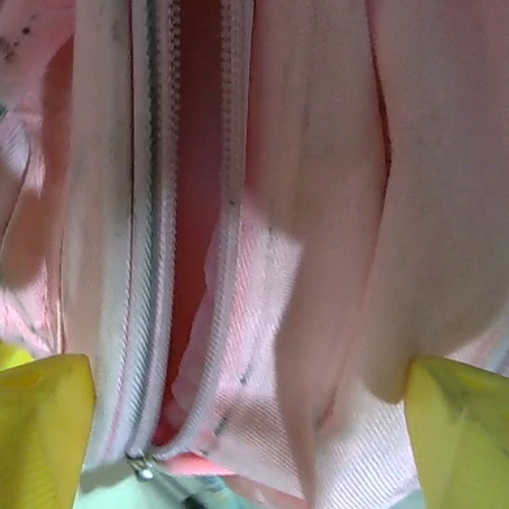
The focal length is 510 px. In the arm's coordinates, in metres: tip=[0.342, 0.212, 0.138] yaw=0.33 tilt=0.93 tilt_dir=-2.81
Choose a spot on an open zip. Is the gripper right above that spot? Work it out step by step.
Open zip: pixel (146, 144)
Spot straight below the gripper: (305, 348)
Offset right in the image ≈ -0.017 m
Offset up in the image ≈ 0.043 m
Image right, in the arm's axes = (cos(yaw), sin(yaw)) = (cos(0.33), sin(0.33)) = (0.946, 0.324)
Image up, in the arm's axes = (-sin(yaw), cos(yaw)) = (-0.324, 0.946)
Move = offset right * image right + offset up * image up = -0.017 * (0.946, 0.324) + 0.043 * (-0.324, 0.946) = (-0.030, 0.035) m
Target = tip + move = (0.342, 0.212) + (-0.030, 0.035) = (0.312, 0.247) m
Length of the move = sqrt((-0.030)^2 + 0.035^2) = 0.046 m
Lined up (within 0.02 m)? 0.046 >= 0.02, so no
